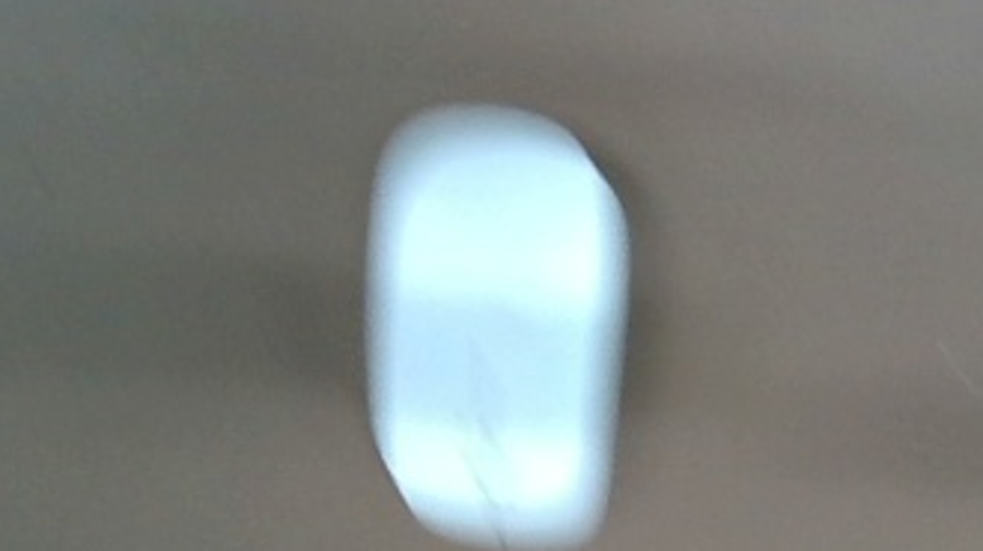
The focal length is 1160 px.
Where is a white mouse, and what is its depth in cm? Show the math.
Location: (498, 233)
Edges: (367, 329), (624, 329)
Apparent size = 624 - 367 = 257 px
Actual size ≈ 7.0 cm
Depth = focal length × actual size / apparent size = 1160 × 7.0 / 257 = 31.6 cm
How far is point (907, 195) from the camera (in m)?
0.300
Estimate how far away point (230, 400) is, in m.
0.326
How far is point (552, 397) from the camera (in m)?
0.315
